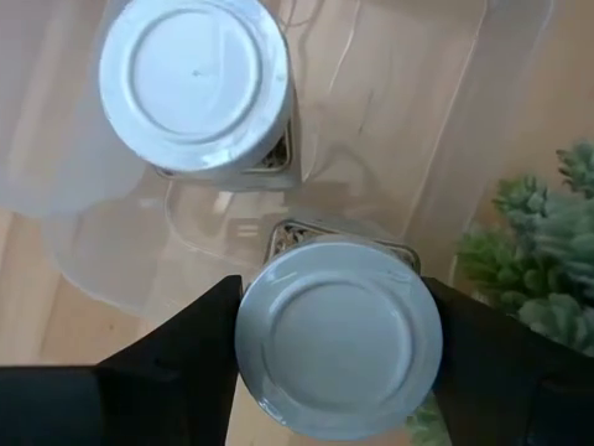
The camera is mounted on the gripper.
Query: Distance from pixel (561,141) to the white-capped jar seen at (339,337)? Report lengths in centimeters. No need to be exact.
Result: Approximately 18 cm.
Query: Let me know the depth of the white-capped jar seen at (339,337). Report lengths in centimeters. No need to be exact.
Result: Approximately 9 cm.
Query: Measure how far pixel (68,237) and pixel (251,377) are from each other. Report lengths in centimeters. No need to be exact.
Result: Approximately 17 cm.
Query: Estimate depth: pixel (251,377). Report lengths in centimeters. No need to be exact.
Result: Approximately 9 cm.
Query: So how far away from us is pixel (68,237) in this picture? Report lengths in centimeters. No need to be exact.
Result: Approximately 21 cm.
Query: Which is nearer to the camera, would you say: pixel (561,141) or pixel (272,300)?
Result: Pixel (272,300).
